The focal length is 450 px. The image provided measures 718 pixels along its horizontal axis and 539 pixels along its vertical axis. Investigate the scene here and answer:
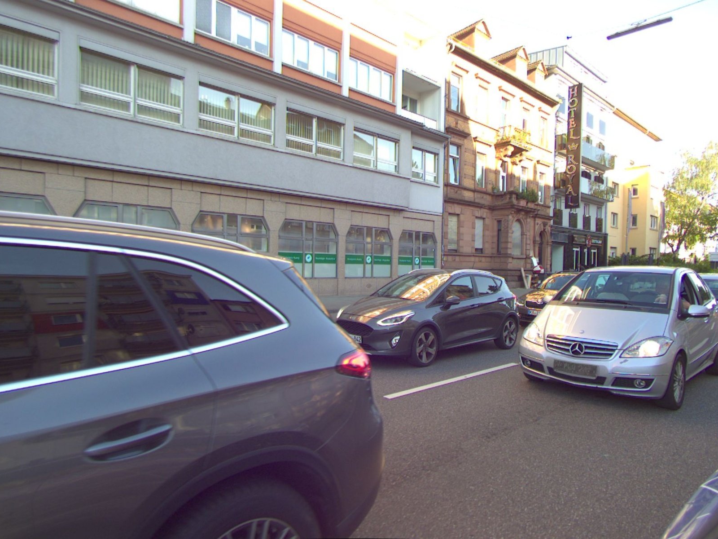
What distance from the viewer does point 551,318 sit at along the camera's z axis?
18.9 feet

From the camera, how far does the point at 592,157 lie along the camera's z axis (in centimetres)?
3558

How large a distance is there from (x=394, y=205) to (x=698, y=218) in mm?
37205

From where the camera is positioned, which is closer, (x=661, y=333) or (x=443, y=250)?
(x=661, y=333)

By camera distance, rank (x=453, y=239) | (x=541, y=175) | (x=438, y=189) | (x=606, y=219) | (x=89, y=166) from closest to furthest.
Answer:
(x=89, y=166), (x=438, y=189), (x=453, y=239), (x=541, y=175), (x=606, y=219)

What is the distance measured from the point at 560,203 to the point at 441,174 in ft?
49.5

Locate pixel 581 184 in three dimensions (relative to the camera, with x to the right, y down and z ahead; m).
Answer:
(15.73, -5.75, 31.45)

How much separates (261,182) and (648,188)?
39797mm

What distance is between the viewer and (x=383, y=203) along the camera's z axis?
20.6m

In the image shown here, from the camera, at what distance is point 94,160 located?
41.7 ft

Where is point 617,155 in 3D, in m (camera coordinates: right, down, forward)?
(24.43, -10.34, 42.01)

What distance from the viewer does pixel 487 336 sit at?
806 cm

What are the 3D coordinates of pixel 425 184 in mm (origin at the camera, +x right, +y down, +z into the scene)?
(3421, -4214, 22884)

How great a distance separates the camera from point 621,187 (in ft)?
138

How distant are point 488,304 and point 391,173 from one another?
13.7m

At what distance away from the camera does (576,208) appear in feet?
118

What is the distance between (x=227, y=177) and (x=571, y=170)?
25.9 metres

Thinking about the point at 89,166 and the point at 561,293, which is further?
the point at 89,166

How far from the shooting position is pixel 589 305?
5.65 meters

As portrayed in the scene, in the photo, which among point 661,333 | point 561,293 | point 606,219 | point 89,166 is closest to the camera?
point 661,333

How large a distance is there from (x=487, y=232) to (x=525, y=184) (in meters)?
5.28

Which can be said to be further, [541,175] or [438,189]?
[541,175]

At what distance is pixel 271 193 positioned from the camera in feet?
55.6
